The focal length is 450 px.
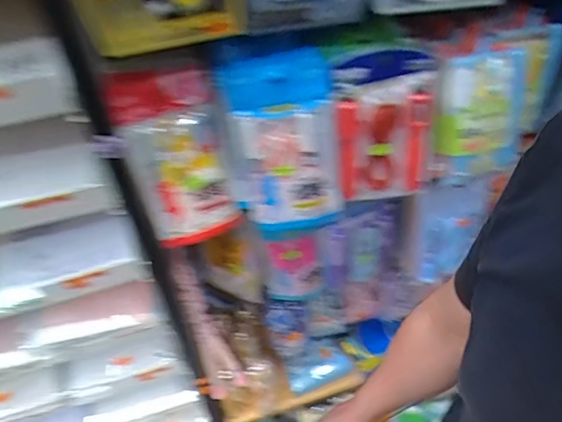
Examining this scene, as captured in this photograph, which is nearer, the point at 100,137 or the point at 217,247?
the point at 100,137

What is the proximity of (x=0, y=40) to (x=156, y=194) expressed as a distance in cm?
29.3

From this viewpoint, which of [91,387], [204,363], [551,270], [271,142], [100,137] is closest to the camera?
[551,270]

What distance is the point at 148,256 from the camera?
70.4 centimetres

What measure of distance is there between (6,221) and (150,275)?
0.225 metres

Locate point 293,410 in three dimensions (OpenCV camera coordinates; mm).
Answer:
(32, 511, 1152)

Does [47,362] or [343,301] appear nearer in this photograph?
[47,362]

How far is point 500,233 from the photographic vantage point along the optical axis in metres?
0.314

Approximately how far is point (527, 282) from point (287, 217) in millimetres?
499

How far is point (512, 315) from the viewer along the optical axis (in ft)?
0.922

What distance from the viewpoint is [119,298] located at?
0.767 metres

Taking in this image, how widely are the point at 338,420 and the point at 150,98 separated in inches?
22.00

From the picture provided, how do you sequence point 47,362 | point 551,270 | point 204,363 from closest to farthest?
point 551,270 < point 47,362 < point 204,363

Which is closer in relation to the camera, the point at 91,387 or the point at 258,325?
the point at 91,387

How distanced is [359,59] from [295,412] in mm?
896

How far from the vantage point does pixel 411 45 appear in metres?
0.728

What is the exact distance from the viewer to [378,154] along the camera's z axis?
2.404ft

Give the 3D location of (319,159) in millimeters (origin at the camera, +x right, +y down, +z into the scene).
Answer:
(61, -82, 715)

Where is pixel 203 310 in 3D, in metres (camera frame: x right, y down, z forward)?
(-0.160, 0.206, 0.932)

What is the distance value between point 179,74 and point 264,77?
0.418 ft

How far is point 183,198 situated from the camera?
27.52 inches

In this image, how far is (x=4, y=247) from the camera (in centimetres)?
69.0

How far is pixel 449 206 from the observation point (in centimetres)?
88.8
